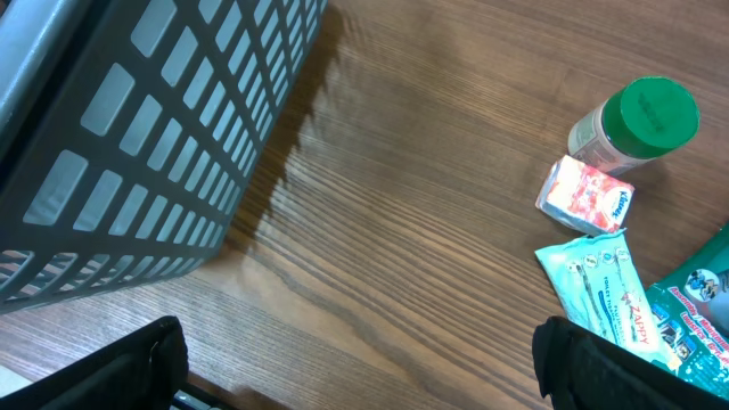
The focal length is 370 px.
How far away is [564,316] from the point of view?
1.142 ft

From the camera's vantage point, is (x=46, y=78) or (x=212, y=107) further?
(x=212, y=107)

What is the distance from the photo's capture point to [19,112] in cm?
10.1

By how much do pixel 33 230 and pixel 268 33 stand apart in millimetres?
187

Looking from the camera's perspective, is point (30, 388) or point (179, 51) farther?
point (179, 51)

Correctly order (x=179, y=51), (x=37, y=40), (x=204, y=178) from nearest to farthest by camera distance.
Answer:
1. (x=37, y=40)
2. (x=179, y=51)
3. (x=204, y=178)

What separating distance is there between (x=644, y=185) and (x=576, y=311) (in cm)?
15.9

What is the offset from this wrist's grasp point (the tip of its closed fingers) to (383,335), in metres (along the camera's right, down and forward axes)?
(0.018, 0.086, 0.248)

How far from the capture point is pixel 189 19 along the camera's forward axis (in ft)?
0.53

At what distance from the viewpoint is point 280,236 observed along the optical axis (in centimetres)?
36.4

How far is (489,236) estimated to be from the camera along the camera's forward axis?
1.196ft

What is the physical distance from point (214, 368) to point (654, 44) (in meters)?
0.58

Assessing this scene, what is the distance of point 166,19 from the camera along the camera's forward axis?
0.15 m

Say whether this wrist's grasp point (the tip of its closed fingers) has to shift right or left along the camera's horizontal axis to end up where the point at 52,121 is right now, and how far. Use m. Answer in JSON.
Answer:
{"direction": "left", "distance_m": 0.096}

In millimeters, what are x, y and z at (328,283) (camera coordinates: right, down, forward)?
(-35, 74, 354)

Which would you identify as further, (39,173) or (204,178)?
(204,178)

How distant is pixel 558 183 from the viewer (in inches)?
13.71

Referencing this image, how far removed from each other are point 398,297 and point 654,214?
273mm

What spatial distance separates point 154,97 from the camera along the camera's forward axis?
159mm

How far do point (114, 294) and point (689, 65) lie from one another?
651 millimetres

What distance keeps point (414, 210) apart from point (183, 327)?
0.25 metres

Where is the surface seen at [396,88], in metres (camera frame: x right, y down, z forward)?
(0.034, -0.128, 0.402)

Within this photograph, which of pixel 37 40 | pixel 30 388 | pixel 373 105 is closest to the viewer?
pixel 30 388

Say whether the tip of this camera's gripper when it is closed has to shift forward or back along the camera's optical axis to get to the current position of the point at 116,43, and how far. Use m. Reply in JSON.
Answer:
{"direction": "forward", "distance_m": 0.031}

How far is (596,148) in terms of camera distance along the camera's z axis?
340 millimetres

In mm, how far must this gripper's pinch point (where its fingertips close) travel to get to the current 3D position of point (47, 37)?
117

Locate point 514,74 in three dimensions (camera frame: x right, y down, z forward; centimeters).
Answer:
(16.4, -14.5, 40.6)
